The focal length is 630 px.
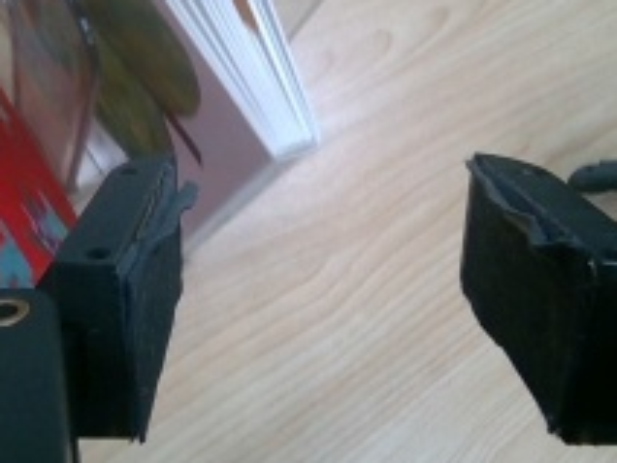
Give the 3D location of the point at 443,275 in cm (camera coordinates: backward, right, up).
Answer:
(-33.2, 6.9, -2.2)

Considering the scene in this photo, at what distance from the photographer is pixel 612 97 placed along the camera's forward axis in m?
0.423

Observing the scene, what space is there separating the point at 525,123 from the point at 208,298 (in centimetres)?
22.5

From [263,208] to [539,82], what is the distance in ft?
0.686

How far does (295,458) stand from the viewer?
277 millimetres

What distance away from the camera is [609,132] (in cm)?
41.3

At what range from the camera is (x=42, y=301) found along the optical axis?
0.229 ft

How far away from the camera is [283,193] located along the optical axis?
1.001ft

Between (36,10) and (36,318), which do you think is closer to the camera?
(36,318)

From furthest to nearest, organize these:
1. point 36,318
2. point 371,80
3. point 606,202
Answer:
point 606,202, point 371,80, point 36,318

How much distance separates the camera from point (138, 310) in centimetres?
7.7

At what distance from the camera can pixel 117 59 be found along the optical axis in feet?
0.622

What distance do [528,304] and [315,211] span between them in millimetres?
225

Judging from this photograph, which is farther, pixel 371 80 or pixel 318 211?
pixel 371 80

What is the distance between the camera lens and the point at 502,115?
0.378 m

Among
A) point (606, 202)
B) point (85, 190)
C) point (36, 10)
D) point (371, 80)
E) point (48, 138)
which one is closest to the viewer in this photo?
point (36, 10)

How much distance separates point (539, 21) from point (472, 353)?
0.226 metres

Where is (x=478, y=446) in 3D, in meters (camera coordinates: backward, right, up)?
(-0.316, 0.081, -0.103)

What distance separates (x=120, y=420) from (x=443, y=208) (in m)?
0.283

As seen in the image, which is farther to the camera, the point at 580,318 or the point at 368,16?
the point at 368,16

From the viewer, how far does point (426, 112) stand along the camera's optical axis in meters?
0.355

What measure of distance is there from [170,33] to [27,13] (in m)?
0.058

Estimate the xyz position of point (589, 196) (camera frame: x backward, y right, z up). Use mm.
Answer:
(-392, 168, 22)
